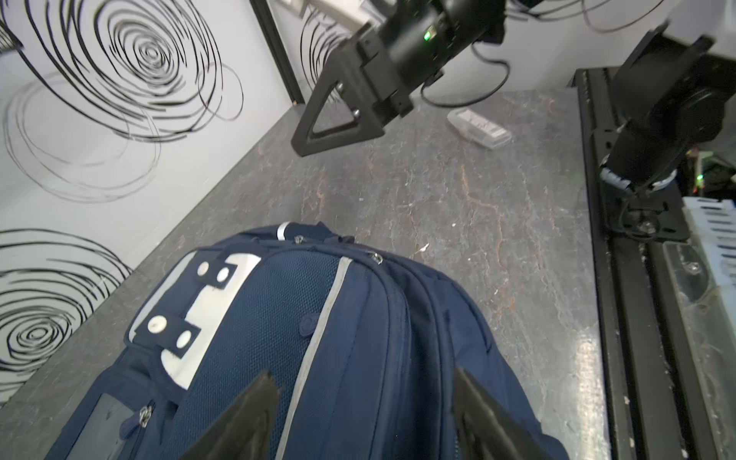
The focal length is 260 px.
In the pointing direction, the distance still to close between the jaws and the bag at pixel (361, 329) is seven centimetres.
